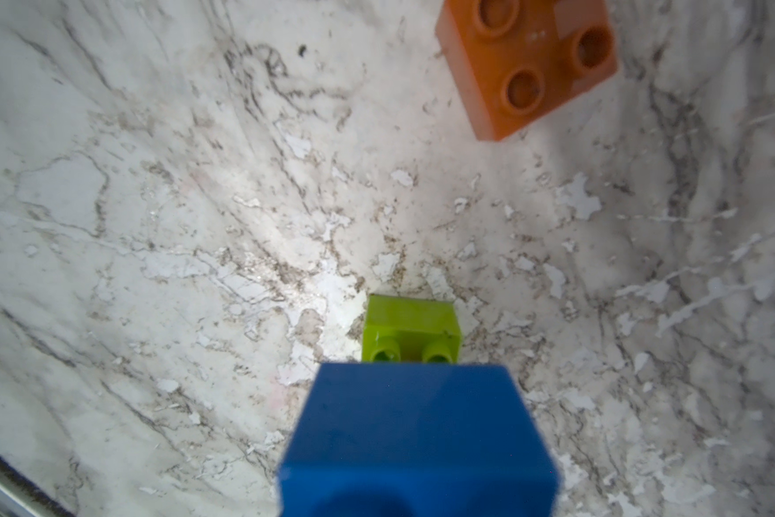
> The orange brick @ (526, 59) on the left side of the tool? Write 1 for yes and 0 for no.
0
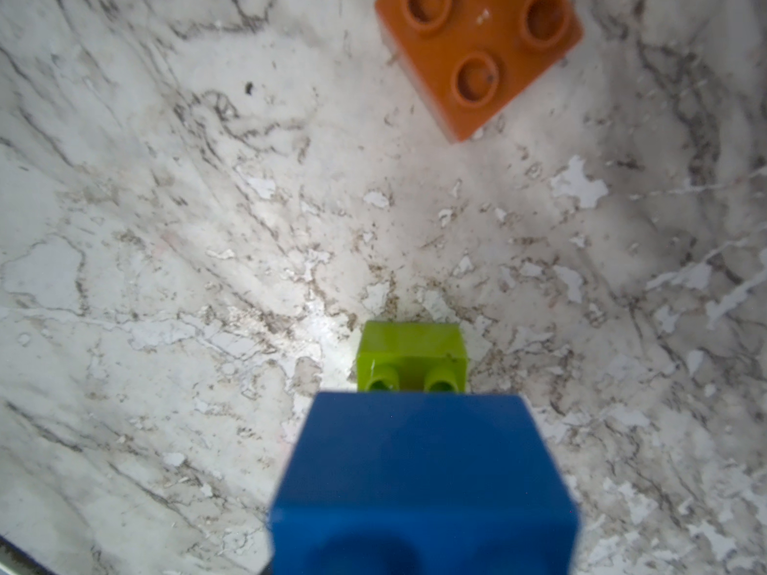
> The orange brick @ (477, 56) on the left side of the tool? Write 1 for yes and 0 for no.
0
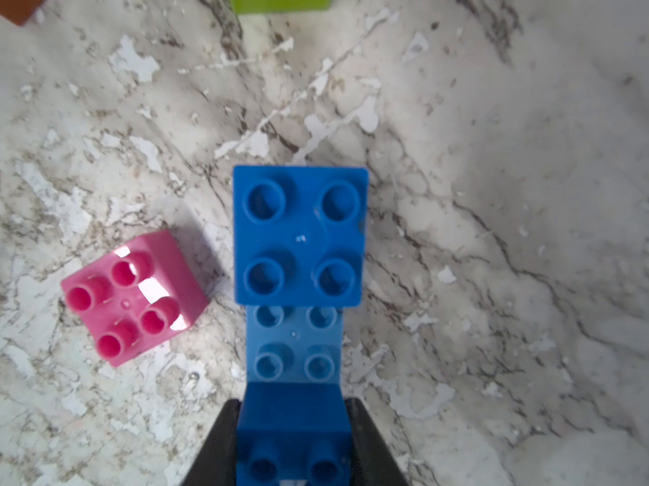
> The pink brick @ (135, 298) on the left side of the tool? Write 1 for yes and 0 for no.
1
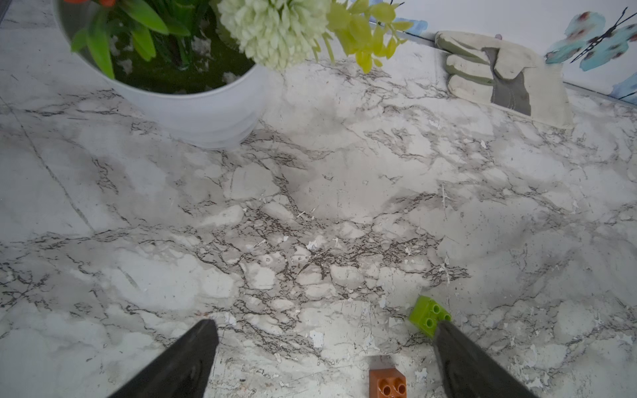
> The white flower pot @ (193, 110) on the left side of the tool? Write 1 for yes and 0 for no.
1
